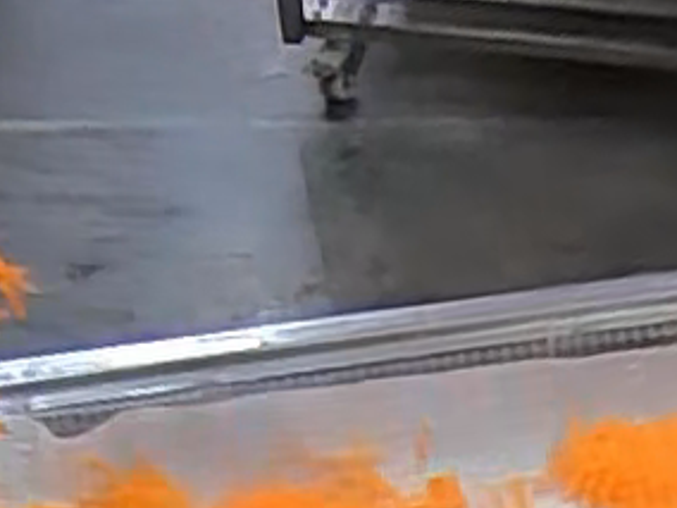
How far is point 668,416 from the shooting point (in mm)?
642

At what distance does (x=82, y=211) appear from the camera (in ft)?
6.283

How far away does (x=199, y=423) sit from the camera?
62.4 centimetres

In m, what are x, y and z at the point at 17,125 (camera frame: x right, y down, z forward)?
(-0.434, -0.174, 1.965)

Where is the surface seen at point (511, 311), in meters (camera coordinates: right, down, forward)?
(0.075, 0.025, 0.644)

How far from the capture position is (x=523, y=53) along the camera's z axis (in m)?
1.999

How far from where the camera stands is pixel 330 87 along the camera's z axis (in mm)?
1986

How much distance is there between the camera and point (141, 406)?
0.621 m

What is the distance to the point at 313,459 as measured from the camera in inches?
24.78

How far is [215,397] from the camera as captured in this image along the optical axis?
62.3 cm

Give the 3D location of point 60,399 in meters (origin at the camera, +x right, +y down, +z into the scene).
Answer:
(-0.118, 0.062, 0.615)

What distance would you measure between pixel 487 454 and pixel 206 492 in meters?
0.121

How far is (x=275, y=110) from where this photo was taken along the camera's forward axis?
6.552ft

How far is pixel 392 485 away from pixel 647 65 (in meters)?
1.459
